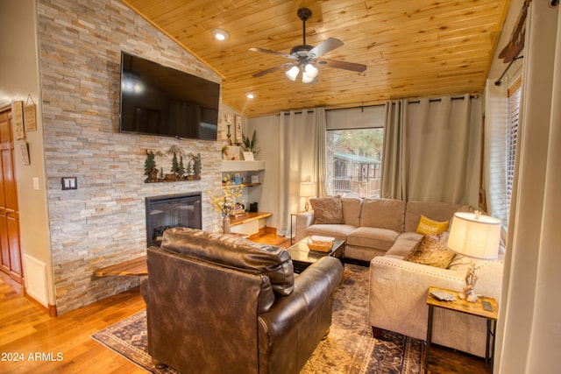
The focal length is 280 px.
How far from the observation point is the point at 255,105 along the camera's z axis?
17.7 feet

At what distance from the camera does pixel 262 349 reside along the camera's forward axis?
1413 mm

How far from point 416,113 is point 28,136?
4.97 m

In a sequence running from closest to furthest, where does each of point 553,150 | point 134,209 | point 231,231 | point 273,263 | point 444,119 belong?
point 553,150
point 273,263
point 134,209
point 444,119
point 231,231

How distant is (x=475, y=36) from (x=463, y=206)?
2156 millimetres

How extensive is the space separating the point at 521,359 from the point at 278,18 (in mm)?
3201

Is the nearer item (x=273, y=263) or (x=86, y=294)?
(x=273, y=263)

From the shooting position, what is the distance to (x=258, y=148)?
608cm

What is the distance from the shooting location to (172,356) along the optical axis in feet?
6.04

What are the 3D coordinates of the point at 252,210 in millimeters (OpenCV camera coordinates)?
(-621, 516, 6031)

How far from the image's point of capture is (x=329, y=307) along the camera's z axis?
2.21m

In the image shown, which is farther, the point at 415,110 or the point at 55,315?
the point at 415,110

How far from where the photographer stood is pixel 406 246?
134 inches

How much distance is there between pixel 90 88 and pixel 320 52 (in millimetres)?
2354

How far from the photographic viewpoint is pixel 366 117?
193 inches

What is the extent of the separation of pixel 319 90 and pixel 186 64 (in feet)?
6.72

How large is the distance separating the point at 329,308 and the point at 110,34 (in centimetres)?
352

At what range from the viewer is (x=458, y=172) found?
4.08 metres

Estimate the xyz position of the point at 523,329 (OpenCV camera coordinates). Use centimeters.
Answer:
(96, 56, 109)

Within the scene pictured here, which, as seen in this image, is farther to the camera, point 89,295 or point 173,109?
point 173,109

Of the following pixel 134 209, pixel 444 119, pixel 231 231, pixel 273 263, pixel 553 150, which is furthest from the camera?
pixel 231 231

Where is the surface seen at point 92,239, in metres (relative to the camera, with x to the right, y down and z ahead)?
(-1.98, 0.55, 2.92)

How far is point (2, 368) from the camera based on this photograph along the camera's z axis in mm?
2008
